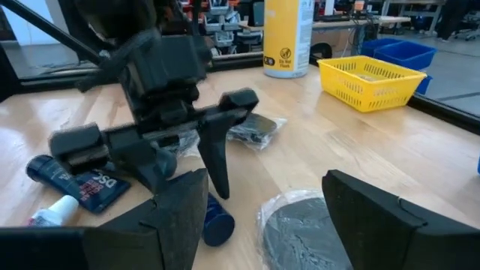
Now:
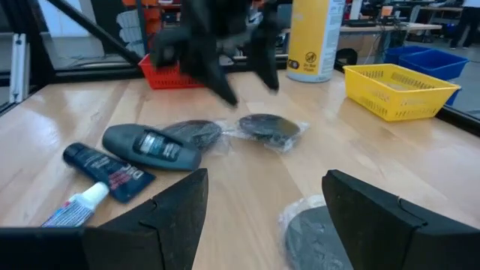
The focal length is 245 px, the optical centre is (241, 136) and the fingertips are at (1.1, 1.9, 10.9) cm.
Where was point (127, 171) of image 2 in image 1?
[98, 180]
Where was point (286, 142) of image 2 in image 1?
[263, 139]
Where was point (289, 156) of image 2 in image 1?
[266, 153]
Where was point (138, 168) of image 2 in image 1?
[110, 176]
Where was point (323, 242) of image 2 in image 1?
[301, 237]
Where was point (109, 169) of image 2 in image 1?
[78, 180]
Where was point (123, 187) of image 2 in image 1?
[94, 198]
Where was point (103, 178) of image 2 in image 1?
[72, 189]
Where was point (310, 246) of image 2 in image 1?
[288, 242]
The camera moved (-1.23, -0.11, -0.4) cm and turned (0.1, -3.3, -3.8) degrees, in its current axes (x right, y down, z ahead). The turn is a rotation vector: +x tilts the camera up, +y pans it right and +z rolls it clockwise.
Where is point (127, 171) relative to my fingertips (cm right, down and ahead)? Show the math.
Match in image 1: (98, 180)
Lens distortion: small
Corrected for the turn = (98, 180) rotated by (-0.1, 3.3, 3.8) degrees = (114, 170)
Disparity in x = 114 - 127 = -13 px
Pixels from centre = 114 - 241 = -127 px
Depth = (focal length * move right - pixels from centre * move ahead) / disparity = (245 * (-1.23) - (-127) * (-0.4)) / (-13) = (-301.35 - 50.8) / (-13) = -352.15 / (-13) = 27.1 cm
Right of the camera = (x - centre x) * depth / focal length = (127 - 241) * 27.1 / 245 = -12.6 cm
Down from the camera = (y - centre y) * depth / focal length = (171 - 136) * 27.1 / 245 = 3.9 cm
From the fingertips = (right, down, depth) - fingertips = (-12.6, 3.9, 27.1) - (1.1, 1.9, 10.9) = (-13.7, 2.0, 16.2) cm
Between the fingers? no
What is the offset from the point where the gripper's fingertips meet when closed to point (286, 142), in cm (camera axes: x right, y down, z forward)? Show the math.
Match in image 1: (263, 139)
Lens distortion: small
Corrected for the turn = (263, 139) rotated by (-0.1, 3.3, 3.8) degrees = (277, 141)
Disparity in x = 277 - 286 = -9 px, too small to triangulate
Depth by eye: about 32.5 cm
Right of the camera: about 6.1 cm
Down from the camera: about 0.9 cm
From the fingertips = (right, down, depth) - fingertips = (6.1, 0.9, 32.5) - (1.1, 1.9, 10.9) = (5.0, -1.0, 21.6) cm
Between the fingers? no
